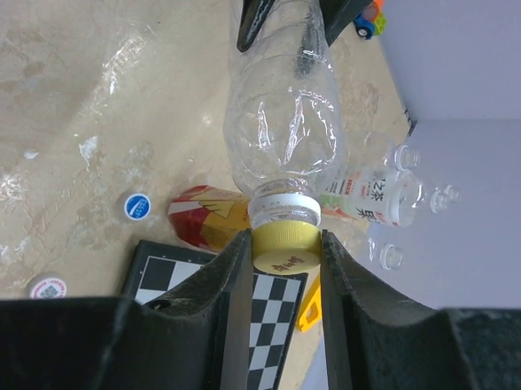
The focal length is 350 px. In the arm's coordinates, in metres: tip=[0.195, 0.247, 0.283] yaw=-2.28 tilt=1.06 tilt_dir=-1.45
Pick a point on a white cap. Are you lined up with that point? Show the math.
White cap: pixel (46, 286)
Spot straight below the gripper: (65, 183)
Offset right in the image ≈ -0.027 m
Offset up in the image ≈ -0.091 m
Image right, in the arm's axes = (cos(yaw), sin(yaw)) = (cos(-2.28), sin(-2.28)) = (-0.651, -0.759)
Image up, in the arm's axes = (-sin(yaw), cos(yaw)) = (0.759, -0.651)
Move = offset right × image right + offset up × image up = -0.027 × (-0.651, -0.759) + (-0.091) × (0.759, -0.651) = (-0.051, 0.080) m
Goal = tip + move = (0.195, 0.247) + (-0.051, 0.080) = (0.144, 0.327) m
Distance to move = √((-0.051)² + 0.080²) = 0.095 m
Lined up (within 0.02 m)? 0.095 ≥ 0.02, so no
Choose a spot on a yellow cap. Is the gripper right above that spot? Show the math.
Yellow cap: pixel (286, 246)
Spot straight below the gripper: (65, 183)
Offset right in the image ≈ -0.013 m (measured in the arm's xy plane; from this camera angle, the point appears right of the landing spot)
Offset up in the image ≈ 0.002 m
Image right, in the arm's axes = (cos(yaw), sin(yaw)) = (cos(-2.28), sin(-2.28)) = (-0.651, -0.759)
Image up, in the arm's axes = (-sin(yaw), cos(yaw)) = (0.759, -0.651)
Move = offset right × image right + offset up × image up = -0.013 × (-0.651, -0.759) + 0.002 × (0.759, -0.651) = (0.010, 0.009) m
Goal = tip + move = (0.195, 0.247) + (0.010, 0.009) = (0.205, 0.256) m
Distance to move = √(0.010² + 0.009²) = 0.013 m
Lined up (within 0.02 m)? 0.013 < 0.02, so yes
